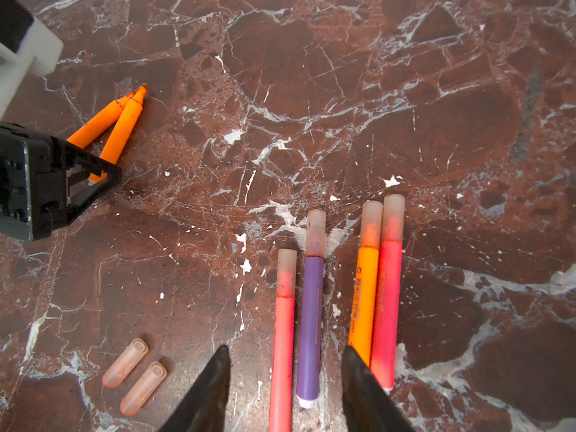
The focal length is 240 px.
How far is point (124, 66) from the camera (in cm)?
30.4
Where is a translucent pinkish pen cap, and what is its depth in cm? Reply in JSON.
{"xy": [134, 353], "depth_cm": 20.4}
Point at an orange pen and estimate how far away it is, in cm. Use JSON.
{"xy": [105, 117], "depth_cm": 27.4}
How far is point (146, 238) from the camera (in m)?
0.24
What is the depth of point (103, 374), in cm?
20.3
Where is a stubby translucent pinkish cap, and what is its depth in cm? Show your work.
Location: (393, 203)
Edge pixels: (392, 240), (394, 194)
Span in pixels = sqrt((394 - 392)**2 + (240 - 194)**2) = 46 px
Actual span ~ 3.5 cm
Distance = focal length * actual span / span in pixels = 240 * 3.5 / 46 = 18.3 cm
